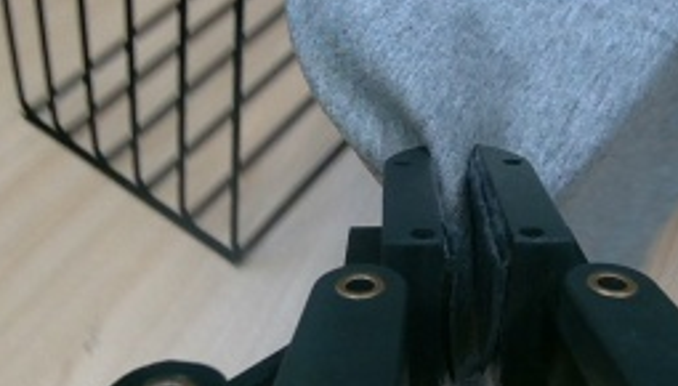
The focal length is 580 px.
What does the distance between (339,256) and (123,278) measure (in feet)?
0.309

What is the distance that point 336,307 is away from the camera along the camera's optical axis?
2.77 inches

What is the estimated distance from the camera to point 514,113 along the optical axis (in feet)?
0.373

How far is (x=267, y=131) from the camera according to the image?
300 millimetres

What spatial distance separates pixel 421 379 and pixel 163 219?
216 mm

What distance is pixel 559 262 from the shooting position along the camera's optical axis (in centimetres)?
7.1

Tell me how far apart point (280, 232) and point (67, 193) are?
11.2 cm

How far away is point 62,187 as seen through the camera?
300mm

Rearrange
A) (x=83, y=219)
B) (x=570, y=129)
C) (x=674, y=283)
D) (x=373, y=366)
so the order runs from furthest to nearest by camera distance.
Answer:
(x=83, y=219), (x=674, y=283), (x=570, y=129), (x=373, y=366)

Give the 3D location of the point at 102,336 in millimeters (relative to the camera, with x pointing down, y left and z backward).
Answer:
(59, 96, -248)

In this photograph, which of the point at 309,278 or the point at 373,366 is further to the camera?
the point at 309,278

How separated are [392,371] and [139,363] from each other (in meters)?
0.202

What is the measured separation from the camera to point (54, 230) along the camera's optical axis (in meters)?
0.285

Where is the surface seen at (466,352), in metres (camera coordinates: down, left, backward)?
(0.025, -0.020, -0.088)

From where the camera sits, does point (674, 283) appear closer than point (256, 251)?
Yes

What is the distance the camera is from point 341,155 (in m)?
0.283

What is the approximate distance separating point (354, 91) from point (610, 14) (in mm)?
74

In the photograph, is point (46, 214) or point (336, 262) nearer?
point (336, 262)

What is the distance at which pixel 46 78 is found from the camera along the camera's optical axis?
332 millimetres

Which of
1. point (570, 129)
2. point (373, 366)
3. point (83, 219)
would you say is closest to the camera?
point (373, 366)

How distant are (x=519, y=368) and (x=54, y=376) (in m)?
0.219

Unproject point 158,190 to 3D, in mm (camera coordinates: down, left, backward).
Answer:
(-1, 85, -289)

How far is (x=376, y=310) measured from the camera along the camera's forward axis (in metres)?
0.069
